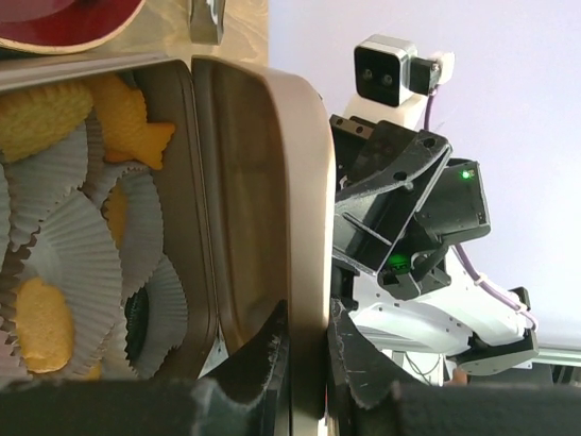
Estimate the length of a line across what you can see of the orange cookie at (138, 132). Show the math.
Physical span ≈ 4.6 cm
Endpoints: (123, 81), (148, 166)
Span in pixels = √((148 − 123)² + (166 − 81)²) = 89 px
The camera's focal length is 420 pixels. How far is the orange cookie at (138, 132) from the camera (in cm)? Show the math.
Depth = focal length × physical span ÷ span in pixels = 420 × 4.6 ÷ 89 = 21.7 cm
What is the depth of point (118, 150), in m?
0.22
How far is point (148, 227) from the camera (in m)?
0.26
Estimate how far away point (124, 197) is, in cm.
24.2
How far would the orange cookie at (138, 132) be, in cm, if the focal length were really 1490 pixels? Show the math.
Depth = focal length × physical span ÷ span in pixels = 1490 × 4.6 ÷ 89 = 77.0 cm
